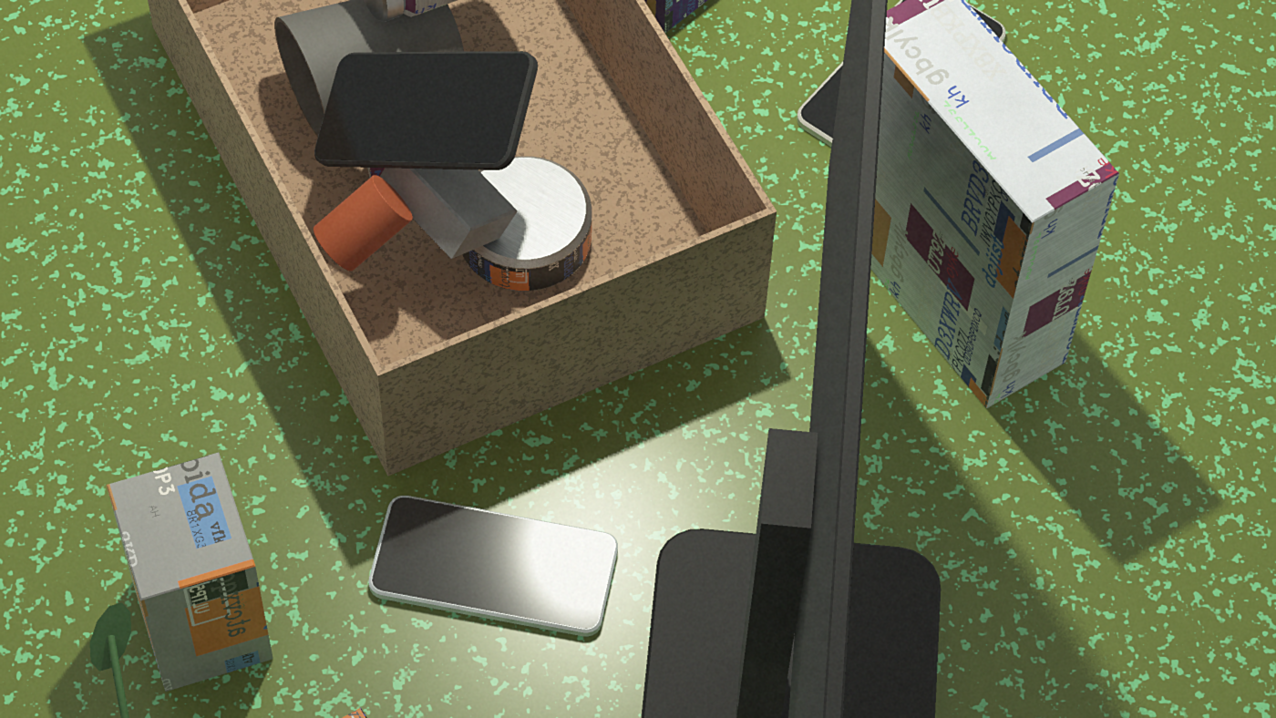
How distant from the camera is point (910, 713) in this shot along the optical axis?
172.8 cm

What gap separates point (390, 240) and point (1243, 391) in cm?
54.5

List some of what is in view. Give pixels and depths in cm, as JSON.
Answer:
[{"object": "cylinder", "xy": [363, 223], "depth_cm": 179.6}, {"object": "box", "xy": [191, 570], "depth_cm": 164.1}]

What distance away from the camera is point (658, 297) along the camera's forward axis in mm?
1791

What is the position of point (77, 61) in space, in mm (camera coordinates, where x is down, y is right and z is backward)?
(-197, -371, -1967)

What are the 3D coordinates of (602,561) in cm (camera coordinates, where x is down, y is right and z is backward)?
(12.1, -2.1, -177.6)

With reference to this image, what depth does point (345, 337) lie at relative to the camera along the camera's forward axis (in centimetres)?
175.8

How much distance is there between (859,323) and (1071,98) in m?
0.720

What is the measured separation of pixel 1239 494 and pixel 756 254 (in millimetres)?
330

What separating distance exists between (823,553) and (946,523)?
47.5 centimetres

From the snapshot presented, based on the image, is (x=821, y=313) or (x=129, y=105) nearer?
(x=821, y=313)

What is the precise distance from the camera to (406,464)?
1811 millimetres

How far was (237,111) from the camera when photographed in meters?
1.802

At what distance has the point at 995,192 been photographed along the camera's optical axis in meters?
1.688

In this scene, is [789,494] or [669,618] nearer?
[789,494]

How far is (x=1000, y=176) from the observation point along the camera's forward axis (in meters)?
1.681

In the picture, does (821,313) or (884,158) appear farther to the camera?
(884,158)

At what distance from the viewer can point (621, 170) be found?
1.928 metres
